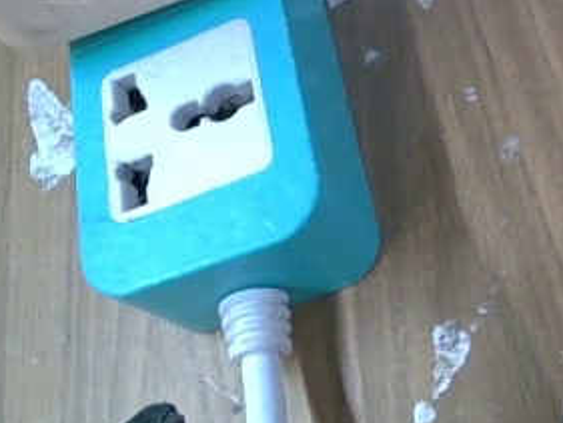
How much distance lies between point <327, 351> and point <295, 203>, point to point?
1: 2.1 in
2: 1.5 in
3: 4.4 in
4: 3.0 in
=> 2: 1.5 in
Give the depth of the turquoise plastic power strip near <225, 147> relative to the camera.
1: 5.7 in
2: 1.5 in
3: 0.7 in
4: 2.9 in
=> 1: 5.7 in
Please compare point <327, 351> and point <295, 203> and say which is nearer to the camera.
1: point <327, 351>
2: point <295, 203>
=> 2: point <295, 203>
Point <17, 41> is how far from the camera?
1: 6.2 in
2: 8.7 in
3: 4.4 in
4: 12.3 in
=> 1: 6.2 in
